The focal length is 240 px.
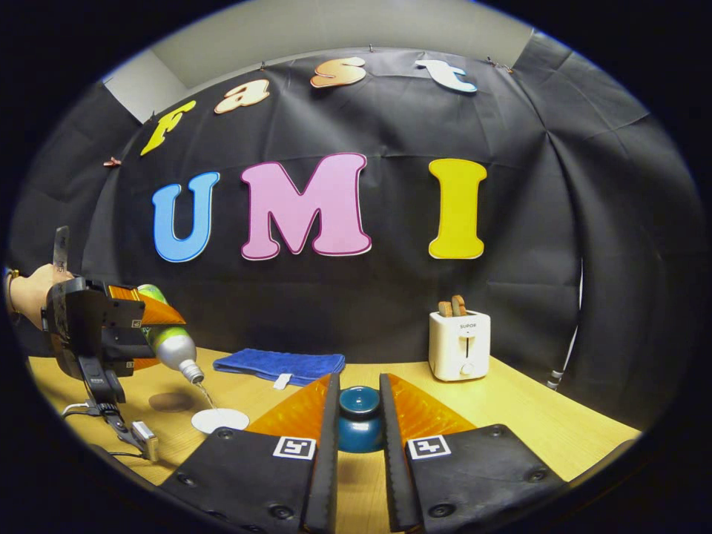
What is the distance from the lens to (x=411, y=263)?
0.60m

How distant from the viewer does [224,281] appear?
648 millimetres

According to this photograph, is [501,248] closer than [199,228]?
Yes

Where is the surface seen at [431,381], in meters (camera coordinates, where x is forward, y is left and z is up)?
(0.457, -0.169, -0.291)

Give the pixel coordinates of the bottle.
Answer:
[173,345]

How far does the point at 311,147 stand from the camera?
2.044 ft

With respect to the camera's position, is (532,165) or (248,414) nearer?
(248,414)

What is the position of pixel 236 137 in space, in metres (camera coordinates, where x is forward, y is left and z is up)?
(0.641, 0.423, 0.522)

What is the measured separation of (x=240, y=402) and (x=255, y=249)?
458 mm

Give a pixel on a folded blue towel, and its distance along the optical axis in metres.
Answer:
[279, 365], 0.569 metres

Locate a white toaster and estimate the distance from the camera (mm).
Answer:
(459, 345), 419 mm

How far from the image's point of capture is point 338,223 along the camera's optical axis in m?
0.61

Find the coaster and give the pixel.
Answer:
(171,402)

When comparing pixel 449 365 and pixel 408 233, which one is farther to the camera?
pixel 408 233

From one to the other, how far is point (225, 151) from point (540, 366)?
121.6 centimetres

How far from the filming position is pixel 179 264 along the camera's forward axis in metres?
0.65

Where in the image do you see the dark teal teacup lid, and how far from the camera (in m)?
[359, 408], 0.097 m

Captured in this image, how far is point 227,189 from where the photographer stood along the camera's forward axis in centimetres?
63.8

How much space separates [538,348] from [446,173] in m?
0.57

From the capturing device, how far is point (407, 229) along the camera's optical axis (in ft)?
1.95

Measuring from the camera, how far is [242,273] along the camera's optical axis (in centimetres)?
64.5

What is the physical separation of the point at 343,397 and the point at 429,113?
0.79m
